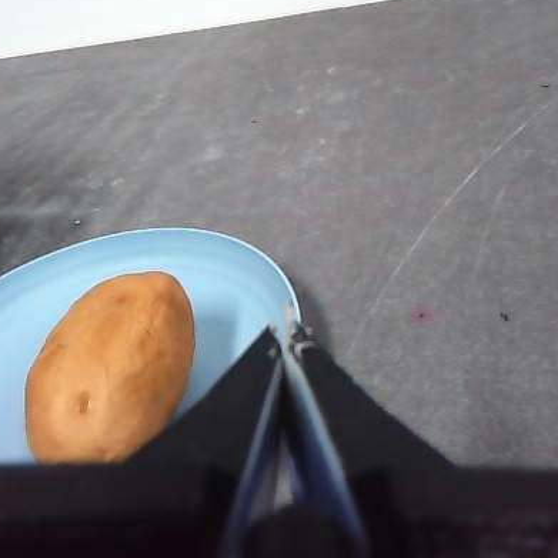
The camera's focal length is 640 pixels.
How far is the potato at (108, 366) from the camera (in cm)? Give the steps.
Physical size ≈ 6.2 cm
Edges: (32, 366), (190, 366)
Apparent size = 190 − 32 = 158 px
Depth = focal length × physical size / apparent size = 640 × 6.2 / 158 = 25.1 cm
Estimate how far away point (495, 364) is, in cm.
27.4
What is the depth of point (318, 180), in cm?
42.9
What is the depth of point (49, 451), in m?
0.235
